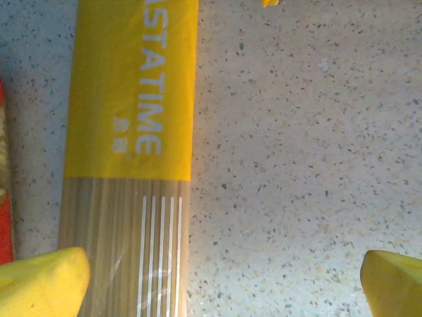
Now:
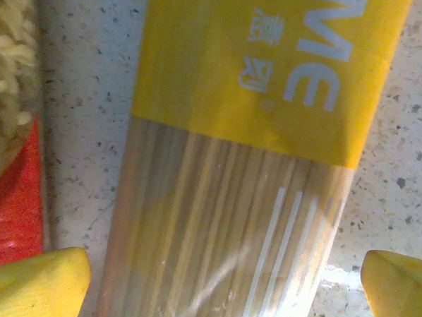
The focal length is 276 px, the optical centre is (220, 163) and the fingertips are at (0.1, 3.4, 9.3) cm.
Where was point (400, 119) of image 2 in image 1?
[213, 153]
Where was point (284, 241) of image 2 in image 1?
[152, 225]
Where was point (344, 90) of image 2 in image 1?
[163, 143]
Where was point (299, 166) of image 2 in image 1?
[152, 183]
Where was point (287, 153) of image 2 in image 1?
[144, 178]
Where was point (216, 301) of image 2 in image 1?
[122, 270]
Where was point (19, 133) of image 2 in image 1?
out of view
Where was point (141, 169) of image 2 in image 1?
[71, 204]
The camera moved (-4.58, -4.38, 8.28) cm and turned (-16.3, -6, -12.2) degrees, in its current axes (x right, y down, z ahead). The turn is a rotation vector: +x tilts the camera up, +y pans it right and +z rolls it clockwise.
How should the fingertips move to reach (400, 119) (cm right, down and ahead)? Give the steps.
Same point in image 1: (213, 153)
Lens distortion: small
Corrected for the turn = (213, 153) rotated by (16.3, 6, 12.2) degrees = (253, 74)
Disparity in x = 253 - 400 = -147 px
Pixels from centre = 253 - 220 = 33 px
Depth = (focal length * move right - pixels from centre * move ahead) / disparity = (276 * (-4.58) - 33 * 8.28) / (-147) = (-1264.08 - 273.24) / (-147) = -1537.32 / (-147) = 10.5 cm
Right of the camera = (x - centre x) * depth / focal length = (400 - 220) * 10.5 / 276 = 6.8 cm
Down from the camera = (y - centre y) * depth / focal length = (119 - 163) * 10.5 / 276 = -1.7 cm
Offset = (right, down, depth) - fingertips = (6.8, -1.7, 10.5) - (0.1, 3.4, 9.3) = (6.7, -5.1, 1.2) cm
Between the fingers? no
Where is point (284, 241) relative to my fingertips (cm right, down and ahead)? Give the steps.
Same point in image 1: (152, 225)
Lens distortion: small
Corrected for the turn = (152, 225) rotated by (16.3, 6, 12.2) degrees = (180, 133)
Disparity in y = 133 - 241 = -108 px
Pixels from centre = 133 - 163 = -30 px
Depth = (focal length * move down - pixels from centre * move ahead) / disparity = (276 * (-4.38) - (-30) * 8.28) / (-108) = (-1208.88 - (-248.4)) / (-108) = -960.48 / (-108) = 8.9 cm
Right of the camera = (x - centre x) * depth / focal length = (284 - 220) * 8.9 / 276 = 2.1 cm
Down from the camera = (y - centre y) * depth / focal length = (241 - 163) * 8.9 / 276 = 2.5 cm
Offset = (right, down, depth) - fingertips = (2.1, 2.5, 8.9) - (0.1, 3.4, 9.3) = (2.0, -0.9, -0.4) cm
Between the fingers? yes
